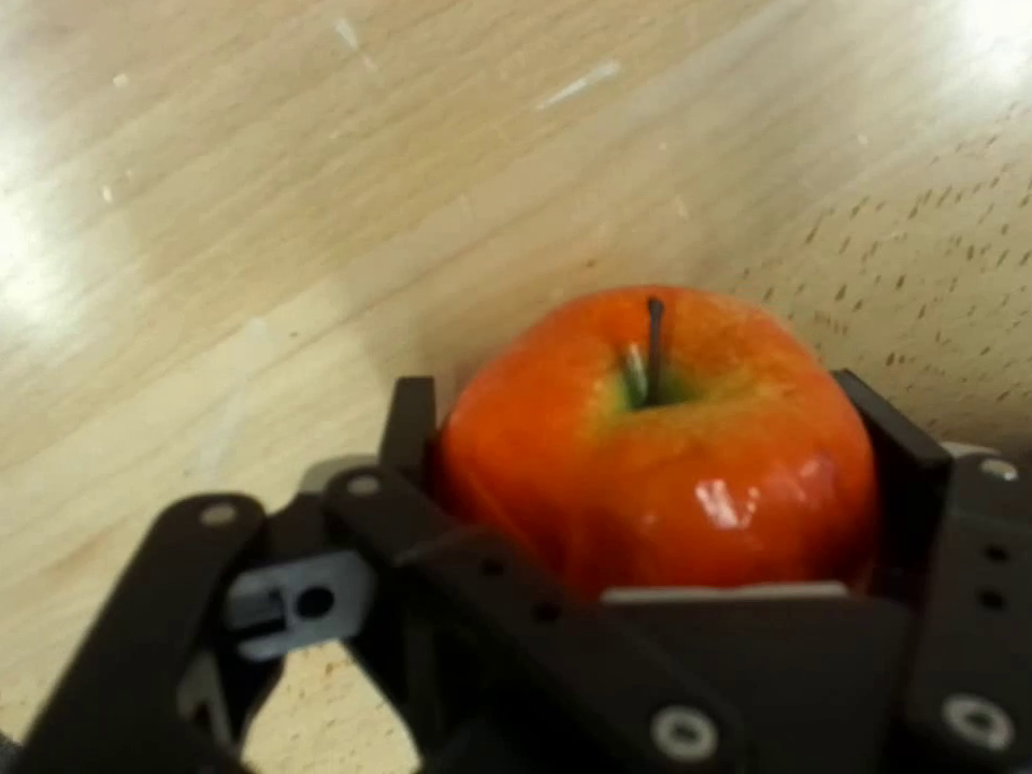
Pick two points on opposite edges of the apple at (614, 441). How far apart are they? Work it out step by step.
Real span ≈ 6.7 cm
Edges: (439, 452), (863, 426)
Apparent span = sqrt((863 - 439)^2 + (452 - 426)^2) = 425 px
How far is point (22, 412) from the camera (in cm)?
16.3
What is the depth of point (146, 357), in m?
0.161
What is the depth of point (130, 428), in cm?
16.4
